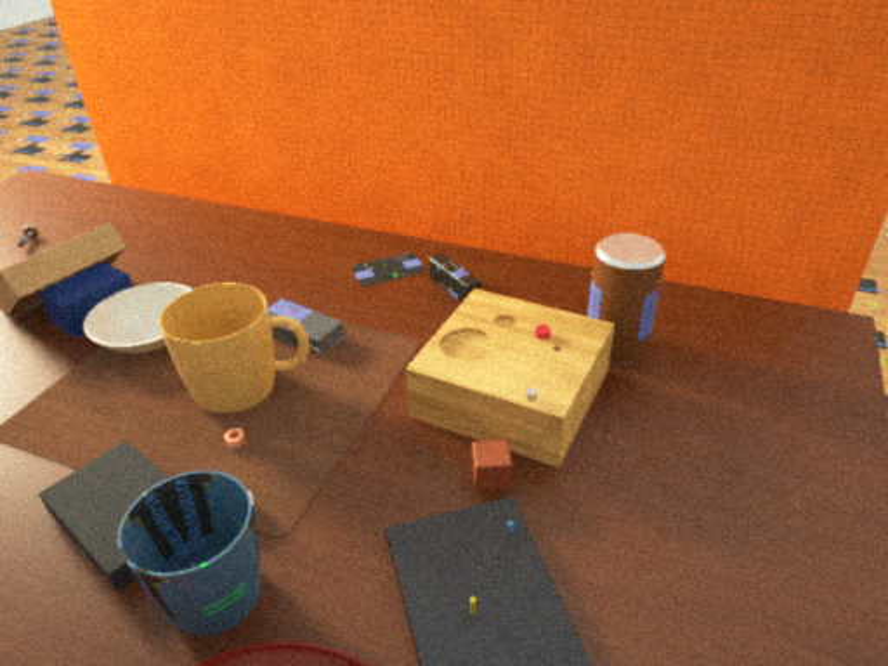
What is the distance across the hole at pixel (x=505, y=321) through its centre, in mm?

22 mm

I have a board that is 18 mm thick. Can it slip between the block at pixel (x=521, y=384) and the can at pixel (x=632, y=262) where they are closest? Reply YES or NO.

NO

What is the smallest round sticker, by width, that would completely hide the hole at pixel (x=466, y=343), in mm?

52 mm

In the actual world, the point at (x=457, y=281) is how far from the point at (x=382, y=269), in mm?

122 mm

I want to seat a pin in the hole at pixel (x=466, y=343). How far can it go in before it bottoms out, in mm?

6 mm

